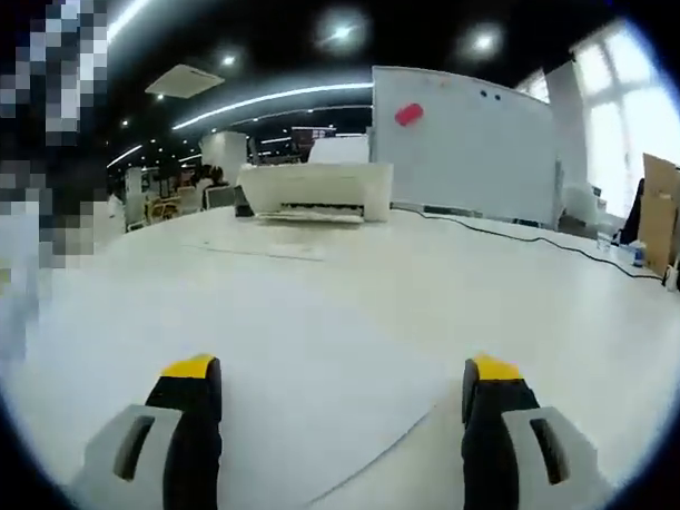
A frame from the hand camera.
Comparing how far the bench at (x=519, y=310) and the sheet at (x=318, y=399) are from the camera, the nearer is the sheet.
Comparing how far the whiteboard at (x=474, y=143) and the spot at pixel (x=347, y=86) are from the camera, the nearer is the whiteboard at (x=474, y=143).
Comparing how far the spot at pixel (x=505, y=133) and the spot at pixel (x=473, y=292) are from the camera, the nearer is the spot at pixel (x=473, y=292).
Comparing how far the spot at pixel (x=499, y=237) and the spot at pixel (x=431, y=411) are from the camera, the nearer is the spot at pixel (x=431, y=411).
